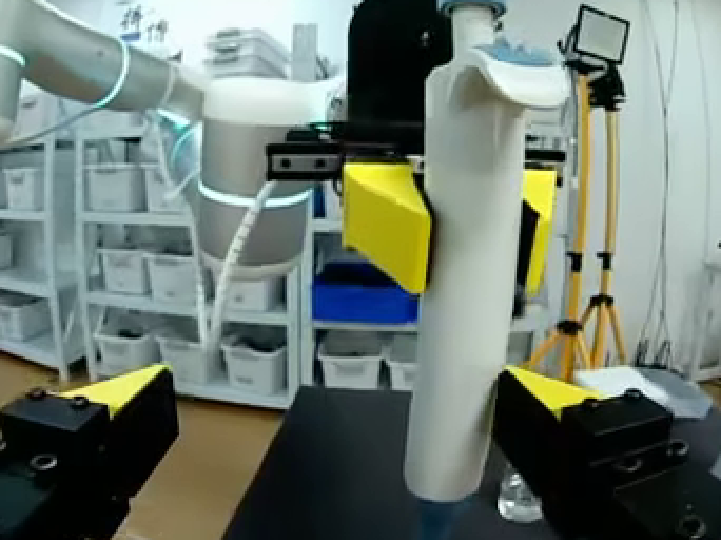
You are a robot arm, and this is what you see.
Find the distance between the spot at column 669, row 119 and the camera. Report lengths in metres. Number only. -> 2.12
How much distance separates the camera from the spot at column 675, row 136 (metres)? Number only. -> 2.13
1 m — is the spot at column 57, row 197 closer than that to the camera? -> nope
Tell me the distance between the camera and the spot at column 618, row 334. Report lengths in metres. Number only. -> 1.93
